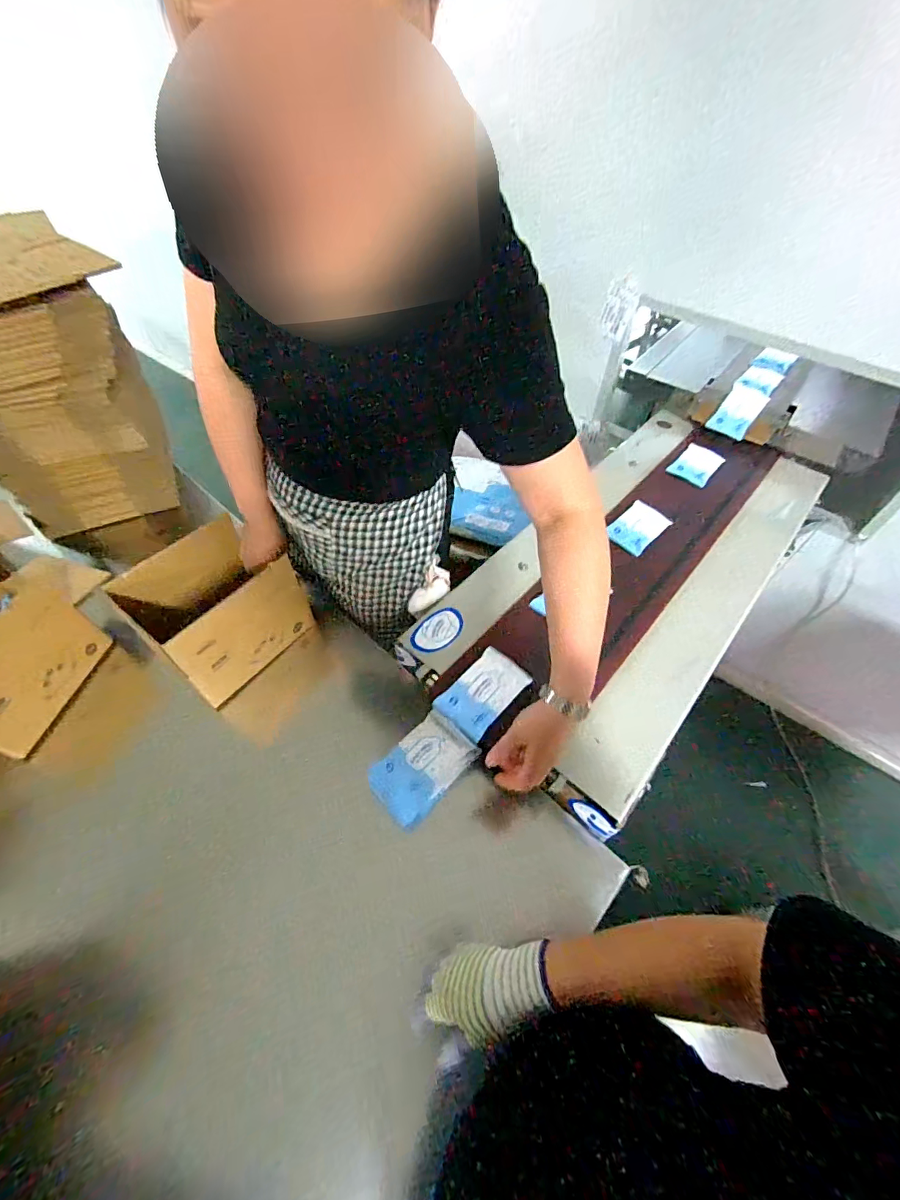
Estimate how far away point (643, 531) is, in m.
0.943
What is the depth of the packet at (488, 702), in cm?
69.2
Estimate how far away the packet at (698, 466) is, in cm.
112.3
